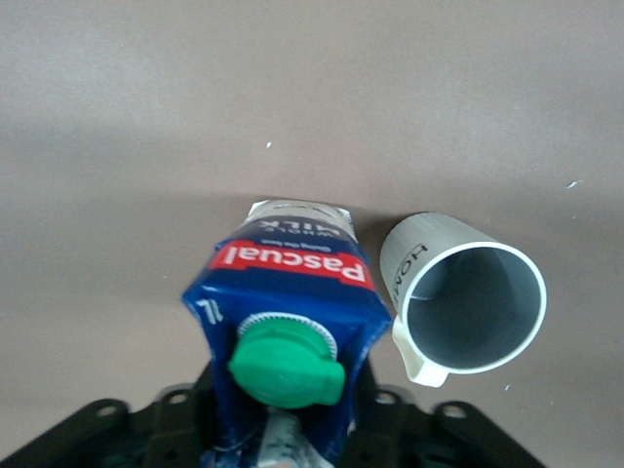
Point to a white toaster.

No white toaster in view.

Where in the image can you see the cup?

[458, 293]

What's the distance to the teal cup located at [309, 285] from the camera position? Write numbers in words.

No teal cup visible.

Now determine: the milk carton located at [290, 293] or the spot at pixel [303, 74], which is farther from the camera?

The spot at pixel [303, 74].

